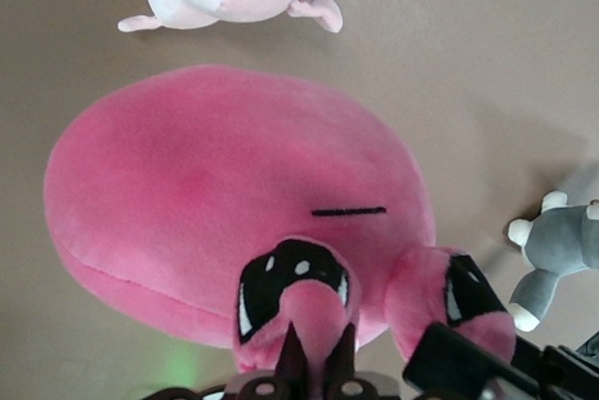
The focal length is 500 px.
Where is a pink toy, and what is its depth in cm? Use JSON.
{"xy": [228, 204], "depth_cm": 20.1}
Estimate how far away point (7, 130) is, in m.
0.439
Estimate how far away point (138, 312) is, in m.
0.209
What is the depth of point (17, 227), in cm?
48.9
